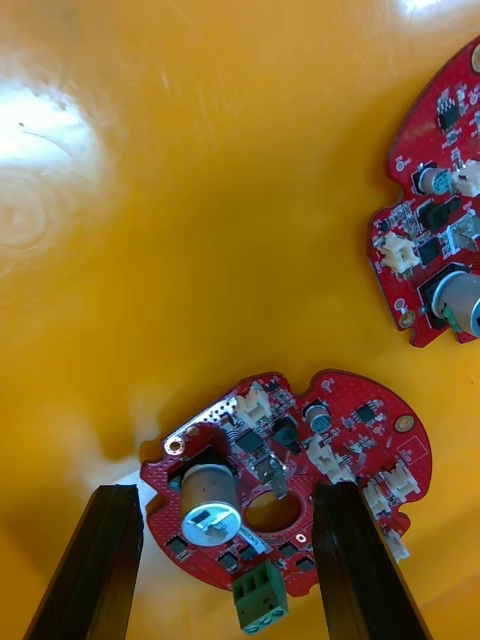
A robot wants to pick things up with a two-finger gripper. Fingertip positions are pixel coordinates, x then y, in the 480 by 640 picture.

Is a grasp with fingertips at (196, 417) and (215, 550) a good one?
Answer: Yes

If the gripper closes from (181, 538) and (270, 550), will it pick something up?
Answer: No

